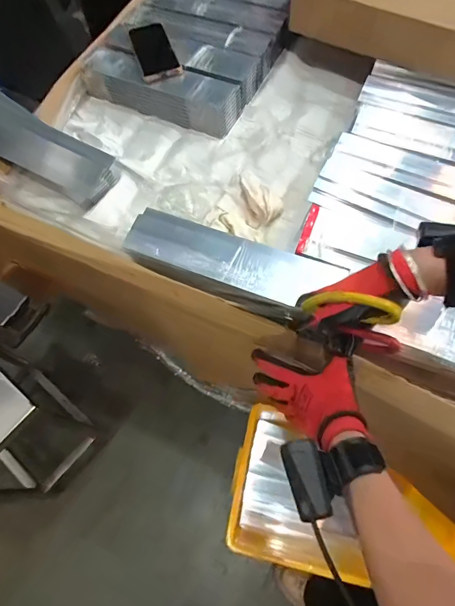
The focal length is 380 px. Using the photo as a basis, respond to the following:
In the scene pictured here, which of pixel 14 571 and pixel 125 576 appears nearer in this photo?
pixel 14 571

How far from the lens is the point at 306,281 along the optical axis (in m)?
0.549

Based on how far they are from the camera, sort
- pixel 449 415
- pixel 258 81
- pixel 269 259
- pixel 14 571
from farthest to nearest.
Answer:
pixel 14 571 > pixel 258 81 > pixel 269 259 > pixel 449 415

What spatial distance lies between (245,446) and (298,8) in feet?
3.006

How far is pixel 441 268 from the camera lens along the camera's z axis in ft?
1.169

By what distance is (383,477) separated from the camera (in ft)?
1.163

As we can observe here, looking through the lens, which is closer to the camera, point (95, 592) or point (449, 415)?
point (449, 415)

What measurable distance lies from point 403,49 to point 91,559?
4.945 ft

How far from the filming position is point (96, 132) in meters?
0.748

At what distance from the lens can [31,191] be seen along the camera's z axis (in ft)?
2.298

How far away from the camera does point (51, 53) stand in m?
1.253

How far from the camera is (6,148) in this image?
652 mm

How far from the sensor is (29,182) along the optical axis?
2.299ft

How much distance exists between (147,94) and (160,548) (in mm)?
1289

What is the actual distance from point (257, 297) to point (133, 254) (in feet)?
0.636

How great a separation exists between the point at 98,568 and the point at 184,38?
55.87 inches

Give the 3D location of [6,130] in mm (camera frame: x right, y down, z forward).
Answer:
(-372, -291, 647)

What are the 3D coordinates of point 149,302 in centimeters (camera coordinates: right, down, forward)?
(-12.2, -0.1, 60.0)

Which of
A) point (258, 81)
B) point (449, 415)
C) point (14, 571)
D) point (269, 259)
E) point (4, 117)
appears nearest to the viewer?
point (449, 415)

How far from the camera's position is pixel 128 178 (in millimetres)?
706

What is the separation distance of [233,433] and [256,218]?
0.729 m

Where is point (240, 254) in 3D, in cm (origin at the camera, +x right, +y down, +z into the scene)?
(1.9, -7.1, 56.5)
